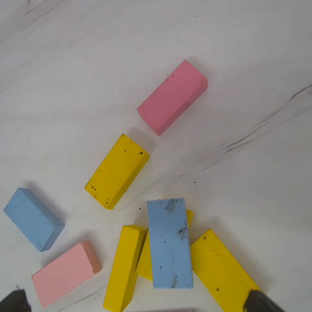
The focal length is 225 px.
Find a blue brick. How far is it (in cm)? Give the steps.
Location: (169, 243)
Opposite edges: (150, 246), (189, 243)
Apparent span = √((189 − 150)² + (246 − 243)²) = 39 px
Physical span ≈ 2.9 cm
Depth = focal length × physical span ÷ apparent span = 225 × 2.9 ÷ 39 = 16.7 cm
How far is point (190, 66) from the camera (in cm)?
20.1
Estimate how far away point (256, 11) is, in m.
0.208
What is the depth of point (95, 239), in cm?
21.6
